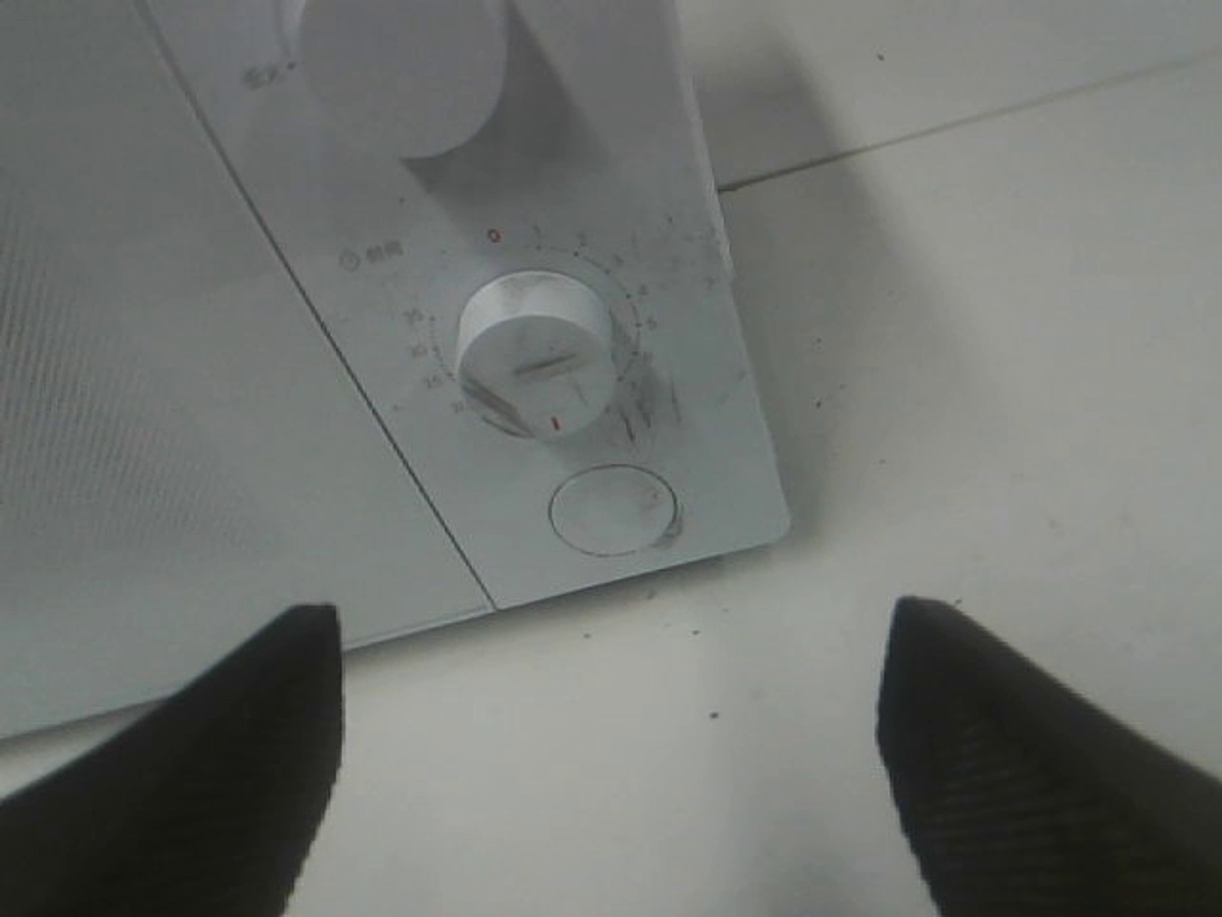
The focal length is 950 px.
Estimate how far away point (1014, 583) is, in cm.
26.6
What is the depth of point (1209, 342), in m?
0.313
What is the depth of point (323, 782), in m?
0.112
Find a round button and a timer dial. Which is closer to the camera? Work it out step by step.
Round button: at (615, 512), depth ≈ 26.5 cm
Timer dial: at (537, 352), depth ≈ 20.9 cm
Compare the depths: 20.9 < 26.5
Closer: timer dial
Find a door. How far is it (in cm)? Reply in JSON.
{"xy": [153, 363], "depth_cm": 22.8}
